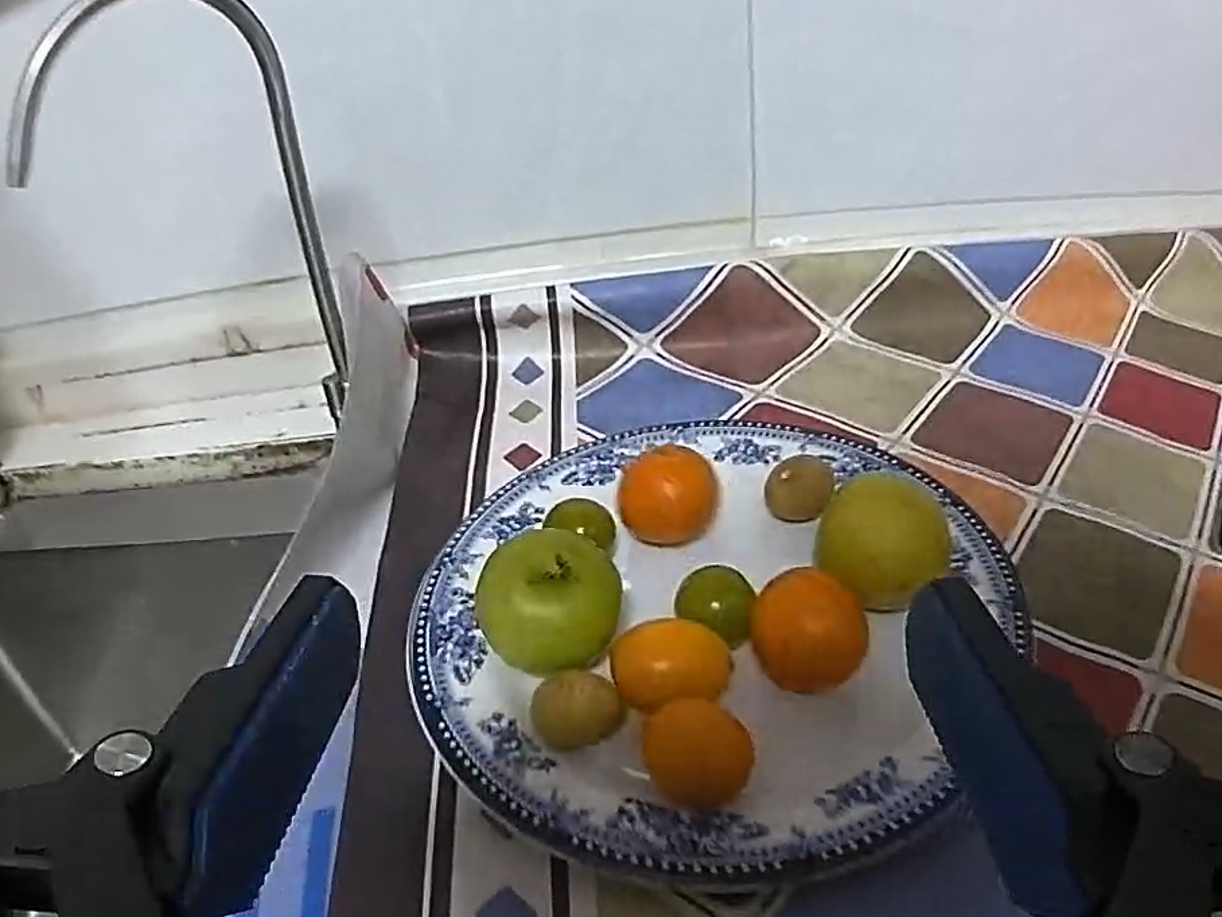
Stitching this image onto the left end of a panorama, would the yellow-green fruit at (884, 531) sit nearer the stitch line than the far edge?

yes

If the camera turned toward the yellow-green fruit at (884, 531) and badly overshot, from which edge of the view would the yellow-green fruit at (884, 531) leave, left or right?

left

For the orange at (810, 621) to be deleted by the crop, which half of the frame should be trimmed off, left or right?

right

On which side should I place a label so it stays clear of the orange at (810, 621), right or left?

left

